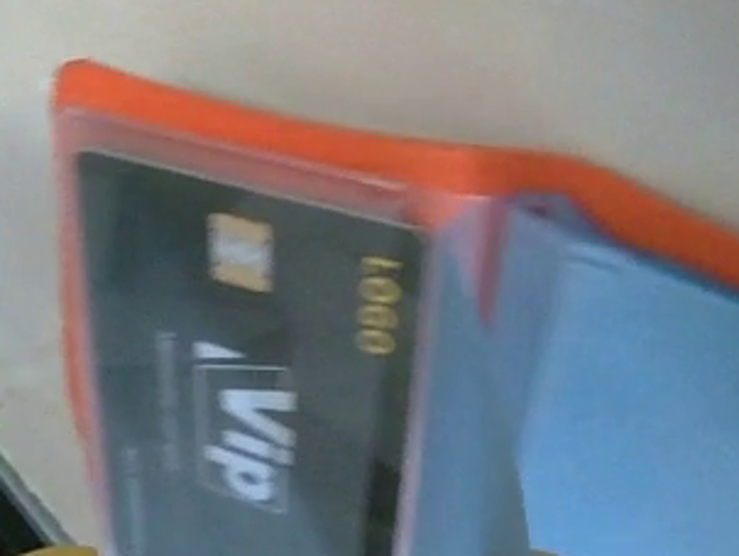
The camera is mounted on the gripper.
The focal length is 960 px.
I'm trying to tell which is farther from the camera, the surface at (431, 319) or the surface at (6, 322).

The surface at (6, 322)

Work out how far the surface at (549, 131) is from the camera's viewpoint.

4.6 in

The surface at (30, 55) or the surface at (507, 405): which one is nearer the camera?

The surface at (507, 405)

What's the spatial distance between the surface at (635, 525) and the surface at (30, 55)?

6.4 in

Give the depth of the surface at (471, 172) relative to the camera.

4.7 in

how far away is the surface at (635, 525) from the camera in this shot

4.8 in

